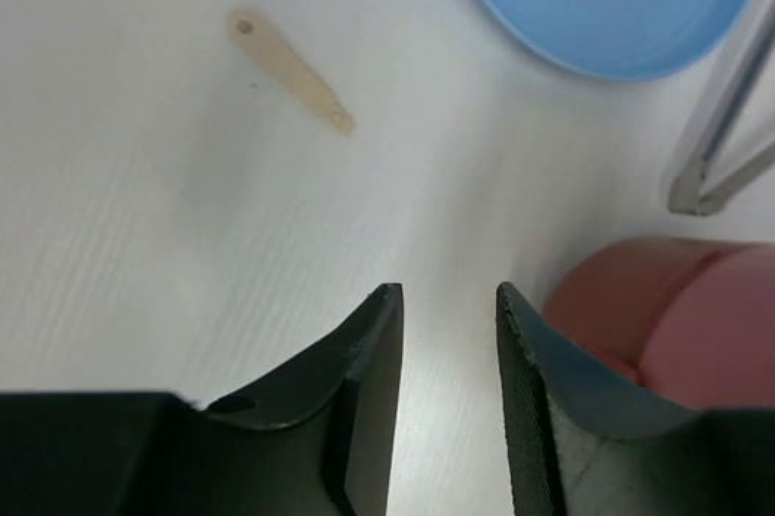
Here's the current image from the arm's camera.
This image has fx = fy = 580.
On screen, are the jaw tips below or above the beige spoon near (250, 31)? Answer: below
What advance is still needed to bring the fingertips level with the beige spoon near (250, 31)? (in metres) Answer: 0.153
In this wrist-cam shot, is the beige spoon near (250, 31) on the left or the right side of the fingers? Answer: left
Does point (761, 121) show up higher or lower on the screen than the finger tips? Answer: higher
